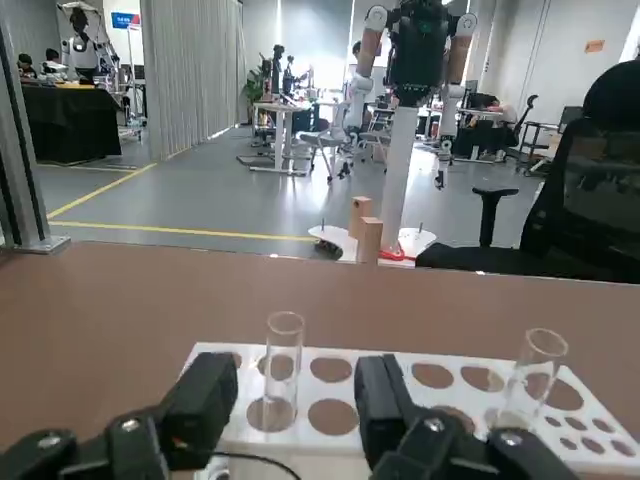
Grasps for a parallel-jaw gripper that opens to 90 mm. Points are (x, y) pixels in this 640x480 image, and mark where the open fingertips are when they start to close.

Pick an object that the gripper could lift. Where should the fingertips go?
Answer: [[260, 343], [314, 425]]

